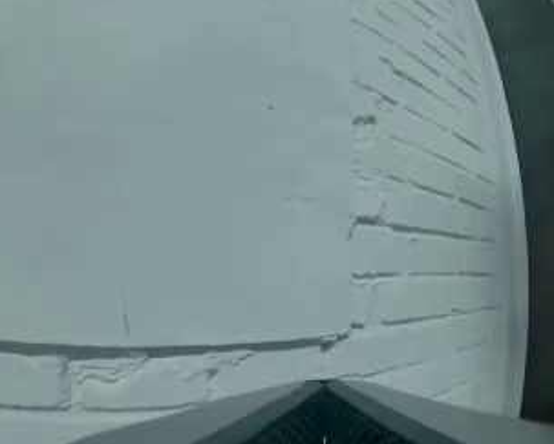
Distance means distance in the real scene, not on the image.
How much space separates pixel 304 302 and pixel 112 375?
178 mm

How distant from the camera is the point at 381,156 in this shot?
1.100 feet

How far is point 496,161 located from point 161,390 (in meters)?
0.70

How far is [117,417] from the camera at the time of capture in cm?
18.2

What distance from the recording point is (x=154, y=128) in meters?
0.24

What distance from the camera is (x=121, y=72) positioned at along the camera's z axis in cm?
23.2

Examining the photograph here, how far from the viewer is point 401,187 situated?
0.34m

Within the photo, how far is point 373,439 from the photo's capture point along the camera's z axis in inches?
2.55

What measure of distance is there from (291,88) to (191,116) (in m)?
0.12

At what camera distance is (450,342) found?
1.088ft

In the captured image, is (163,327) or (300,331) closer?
(163,327)

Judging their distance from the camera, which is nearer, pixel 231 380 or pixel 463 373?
pixel 231 380

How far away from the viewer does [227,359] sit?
0.22m

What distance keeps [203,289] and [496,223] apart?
539 mm

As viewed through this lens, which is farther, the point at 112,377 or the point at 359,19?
the point at 359,19

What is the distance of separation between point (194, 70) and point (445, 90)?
17.44 inches

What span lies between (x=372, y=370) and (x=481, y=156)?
47.2 centimetres

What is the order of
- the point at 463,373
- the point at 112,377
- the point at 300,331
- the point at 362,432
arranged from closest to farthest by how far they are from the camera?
the point at 362,432, the point at 112,377, the point at 300,331, the point at 463,373

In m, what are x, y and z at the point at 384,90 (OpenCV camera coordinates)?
(0.148, -0.195, 0.364)

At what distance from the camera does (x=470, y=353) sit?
34.6 cm

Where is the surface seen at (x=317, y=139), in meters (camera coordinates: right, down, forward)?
(0.042, -0.092, 0.300)

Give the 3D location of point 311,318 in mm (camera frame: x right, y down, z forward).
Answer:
(32, 95, 259)

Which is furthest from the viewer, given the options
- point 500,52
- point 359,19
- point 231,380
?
point 500,52
